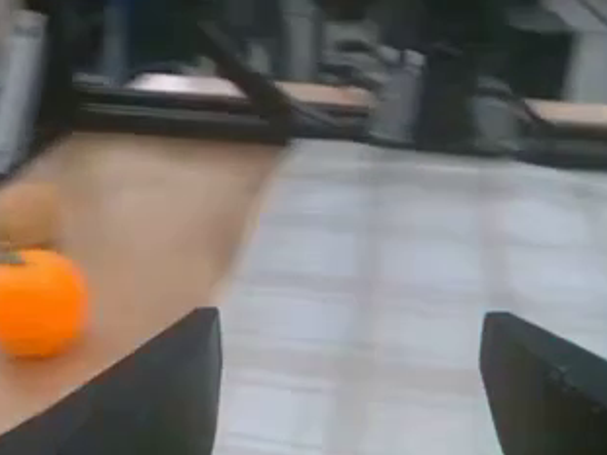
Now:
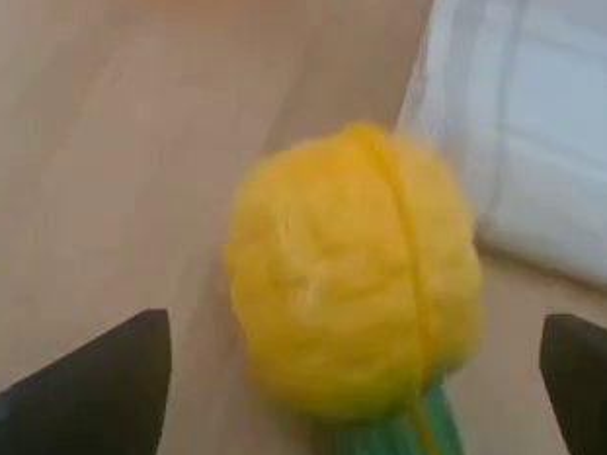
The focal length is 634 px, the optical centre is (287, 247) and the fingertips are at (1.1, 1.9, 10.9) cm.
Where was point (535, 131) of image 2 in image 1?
[239, 431]
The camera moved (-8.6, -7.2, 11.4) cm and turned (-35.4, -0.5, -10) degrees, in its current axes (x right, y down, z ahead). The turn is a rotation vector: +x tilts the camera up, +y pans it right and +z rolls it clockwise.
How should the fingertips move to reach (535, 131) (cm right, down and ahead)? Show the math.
Match in image 1: (239, 431)
Lens distortion: small
With the camera's turn undone = (239, 431) rotated by (35.4, 0.5, 10) degrees = (248, 17)
Disparity in x = 248 - 535 = -287 px
Pixels from centre = 248 - 287 = -39 px
Depth = (focal length * move right - pixels from centre * move ahead) / disparity = (634 * (-8.6) - (-39) * 11.4) / (-287) = (-5452.4 - (-444.6)) / (-287) = -5007.8 / (-287) = 17.4 cm
Right of the camera = (x - centre x) * depth / focal length = (535 - 287) * 17.4 / 634 = 6.8 cm
Down from the camera = (y - centre y) * depth / focal length = (131 - 247) * 17.4 / 634 = -3.2 cm
From the fingertips = (right, down, depth) - fingertips = (6.8, -3.2, 17.4) - (1.1, 1.9, 10.9) = (5.7, -5.1, 6.5) cm
Between the fingers? no
